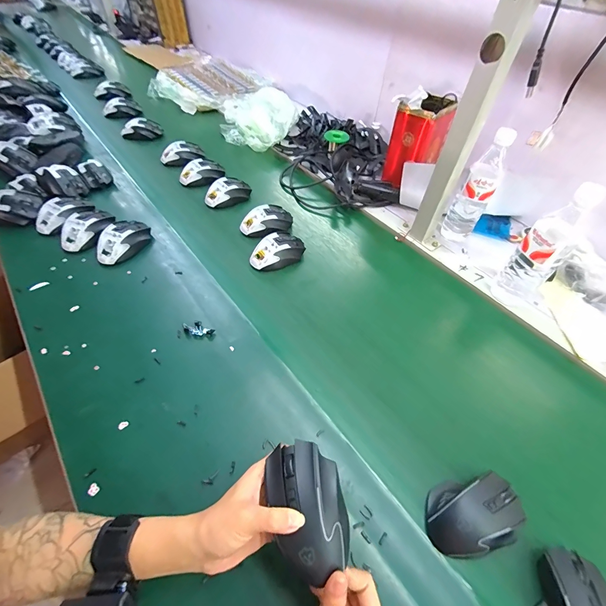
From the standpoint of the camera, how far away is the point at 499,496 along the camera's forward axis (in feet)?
1.211

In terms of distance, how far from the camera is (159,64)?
59.38 inches

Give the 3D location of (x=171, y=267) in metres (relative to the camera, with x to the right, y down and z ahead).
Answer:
(-0.252, -0.069, 0.607)

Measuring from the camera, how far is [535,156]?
26.46 inches

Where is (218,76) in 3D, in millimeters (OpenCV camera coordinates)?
(-323, -866, 1209)

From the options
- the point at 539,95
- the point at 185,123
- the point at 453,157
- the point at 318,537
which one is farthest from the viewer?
the point at 185,123

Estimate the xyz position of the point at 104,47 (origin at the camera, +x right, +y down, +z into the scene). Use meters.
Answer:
(-1.072, -1.382, 1.707)

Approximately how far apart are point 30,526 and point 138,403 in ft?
0.513

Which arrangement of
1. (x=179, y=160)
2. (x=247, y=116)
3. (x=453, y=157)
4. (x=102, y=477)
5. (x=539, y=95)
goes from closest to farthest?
(x=102, y=477) < (x=453, y=157) < (x=539, y=95) < (x=179, y=160) < (x=247, y=116)

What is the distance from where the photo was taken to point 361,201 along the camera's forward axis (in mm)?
779

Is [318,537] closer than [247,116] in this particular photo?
Yes

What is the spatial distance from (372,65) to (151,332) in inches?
37.05

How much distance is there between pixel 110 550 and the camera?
0.287m

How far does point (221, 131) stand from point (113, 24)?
1.234 m

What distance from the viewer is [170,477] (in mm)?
386

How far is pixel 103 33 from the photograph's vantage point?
162.5 cm

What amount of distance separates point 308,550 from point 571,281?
67.7 centimetres

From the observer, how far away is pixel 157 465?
39.4 cm

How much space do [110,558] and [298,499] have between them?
17.7 centimetres

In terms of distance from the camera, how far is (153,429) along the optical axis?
41.9 cm

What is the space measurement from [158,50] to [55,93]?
0.695 metres

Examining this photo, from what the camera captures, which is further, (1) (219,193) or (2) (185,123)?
(2) (185,123)

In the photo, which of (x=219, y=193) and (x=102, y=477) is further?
(x=219, y=193)
